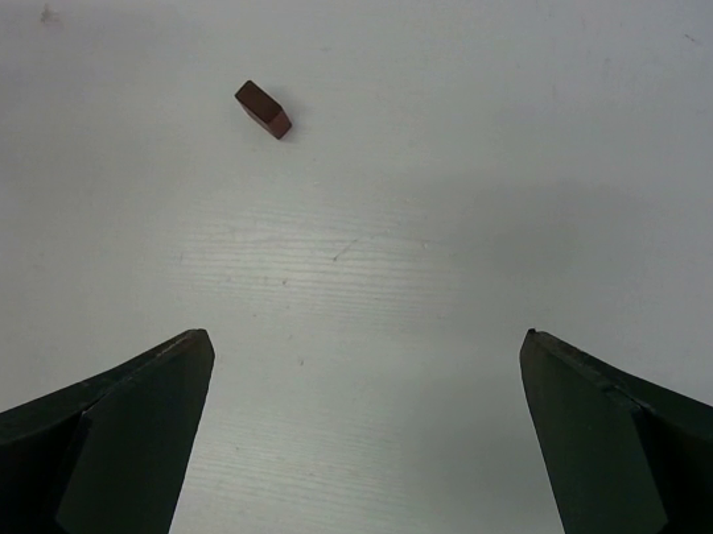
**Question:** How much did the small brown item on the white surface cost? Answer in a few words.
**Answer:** Can't tell from the photo

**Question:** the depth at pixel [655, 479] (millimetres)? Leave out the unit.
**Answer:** 77

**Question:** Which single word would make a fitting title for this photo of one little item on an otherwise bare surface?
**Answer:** Alone

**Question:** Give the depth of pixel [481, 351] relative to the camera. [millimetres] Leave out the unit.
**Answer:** 314

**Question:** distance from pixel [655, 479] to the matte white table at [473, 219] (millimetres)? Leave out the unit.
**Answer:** 256

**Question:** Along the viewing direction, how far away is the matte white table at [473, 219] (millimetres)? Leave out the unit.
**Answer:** 324

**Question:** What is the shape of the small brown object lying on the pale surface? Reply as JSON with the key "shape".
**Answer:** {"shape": "rectangular block"}

